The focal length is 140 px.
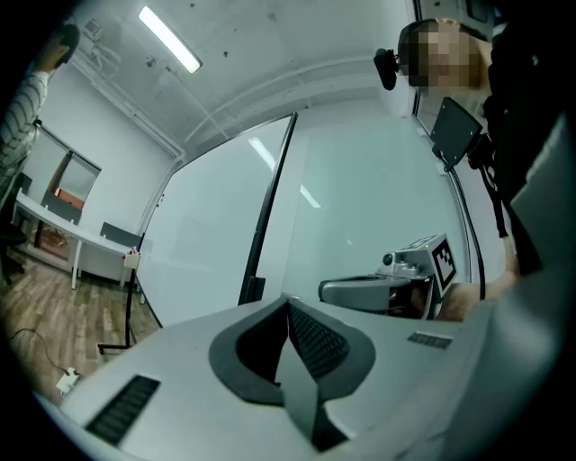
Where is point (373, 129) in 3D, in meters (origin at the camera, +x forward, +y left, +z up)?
(0.971, -0.805, 0.936)

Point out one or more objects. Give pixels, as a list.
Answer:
- whiteboard (211,242)

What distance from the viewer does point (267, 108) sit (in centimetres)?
168.8

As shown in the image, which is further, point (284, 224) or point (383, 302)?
point (284, 224)

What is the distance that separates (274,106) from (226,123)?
1.044m

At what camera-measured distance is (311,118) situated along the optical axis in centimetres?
148.2

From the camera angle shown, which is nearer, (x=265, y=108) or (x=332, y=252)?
(x=332, y=252)

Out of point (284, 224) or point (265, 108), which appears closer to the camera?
point (284, 224)

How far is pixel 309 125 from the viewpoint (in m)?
1.437

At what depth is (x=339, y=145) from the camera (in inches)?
41.83

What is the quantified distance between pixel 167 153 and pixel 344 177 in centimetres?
339.9

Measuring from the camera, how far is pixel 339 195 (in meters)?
0.833

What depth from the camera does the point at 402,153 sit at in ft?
2.428

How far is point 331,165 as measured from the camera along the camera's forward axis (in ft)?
3.240

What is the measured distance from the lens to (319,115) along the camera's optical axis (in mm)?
1445

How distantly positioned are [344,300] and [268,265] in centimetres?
73.7

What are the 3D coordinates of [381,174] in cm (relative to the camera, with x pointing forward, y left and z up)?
(76.4, -63.0, 36.9)

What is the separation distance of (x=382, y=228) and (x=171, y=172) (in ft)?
11.570
